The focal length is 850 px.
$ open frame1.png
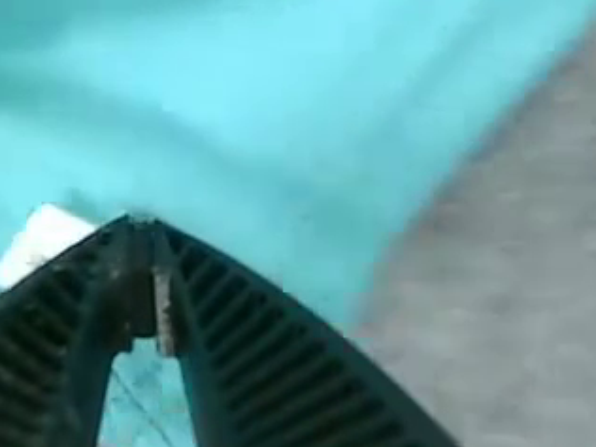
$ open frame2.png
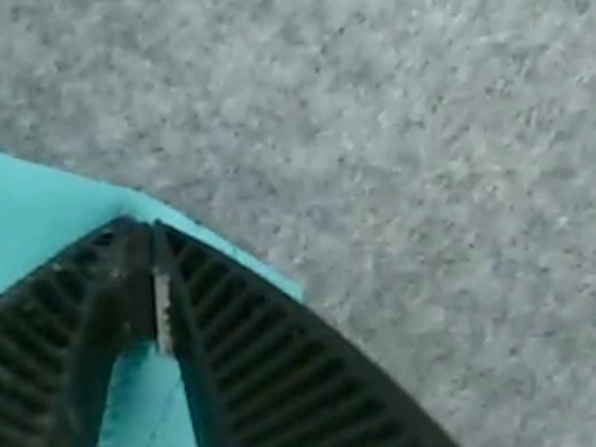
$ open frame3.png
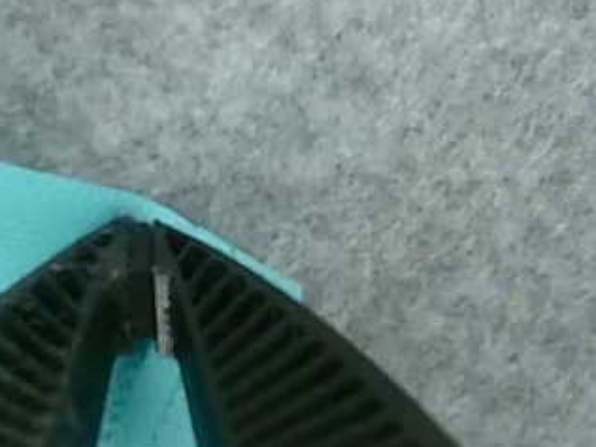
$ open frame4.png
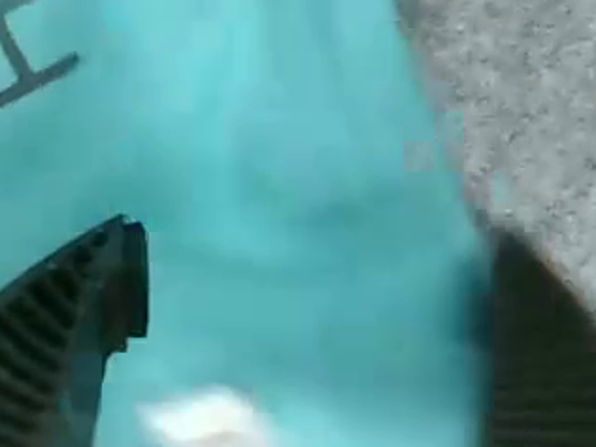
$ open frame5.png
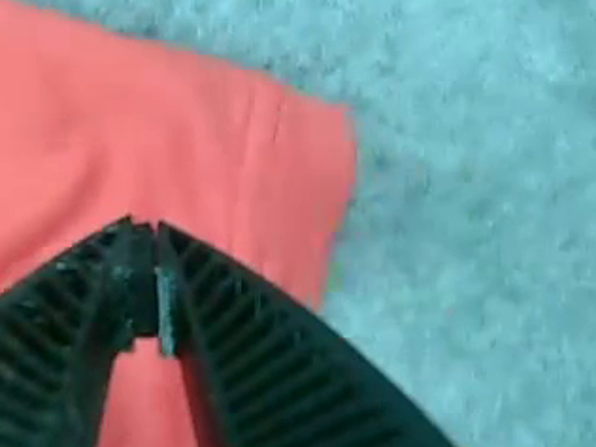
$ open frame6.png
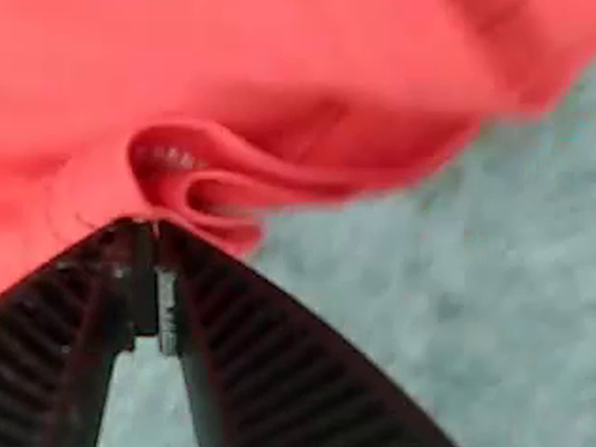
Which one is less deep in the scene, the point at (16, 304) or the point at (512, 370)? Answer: The point at (16, 304).
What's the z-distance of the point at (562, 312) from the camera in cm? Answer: About 18.6 centimeters.
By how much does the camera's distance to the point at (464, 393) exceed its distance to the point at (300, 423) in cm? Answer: About 10.9 centimeters.
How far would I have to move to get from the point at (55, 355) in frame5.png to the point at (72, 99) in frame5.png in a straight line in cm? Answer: About 11.1 centimeters.
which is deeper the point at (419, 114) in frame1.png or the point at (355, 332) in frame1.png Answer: The point at (355, 332) in frame1.png.
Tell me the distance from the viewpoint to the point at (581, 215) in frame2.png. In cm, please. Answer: About 14.5 centimeters.
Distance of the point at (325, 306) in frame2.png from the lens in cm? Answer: About 13.8 centimeters.
